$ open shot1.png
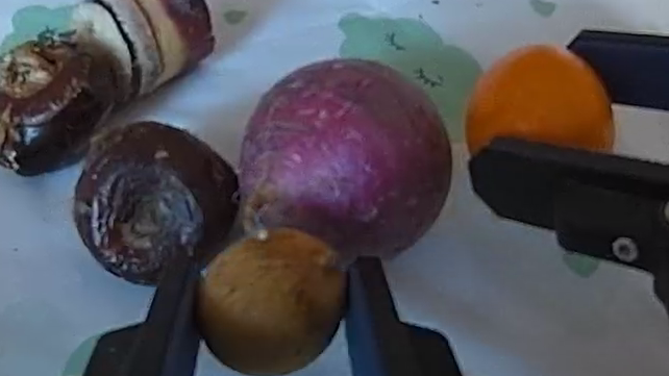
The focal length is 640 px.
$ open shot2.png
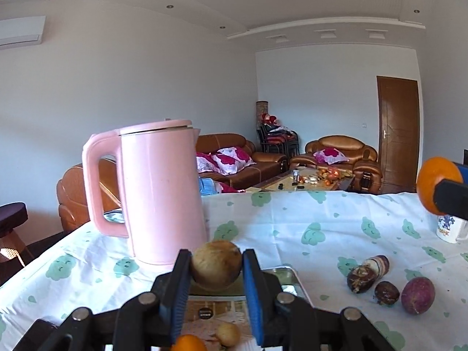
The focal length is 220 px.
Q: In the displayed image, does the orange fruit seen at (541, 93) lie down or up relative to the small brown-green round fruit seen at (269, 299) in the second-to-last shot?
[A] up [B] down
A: [A]
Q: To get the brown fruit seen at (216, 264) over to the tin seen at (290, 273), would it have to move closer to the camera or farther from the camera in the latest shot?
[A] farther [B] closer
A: [A]
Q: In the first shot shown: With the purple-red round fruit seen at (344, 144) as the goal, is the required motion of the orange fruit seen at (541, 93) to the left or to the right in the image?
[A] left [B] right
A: [A]
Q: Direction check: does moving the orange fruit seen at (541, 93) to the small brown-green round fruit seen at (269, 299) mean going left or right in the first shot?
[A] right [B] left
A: [B]
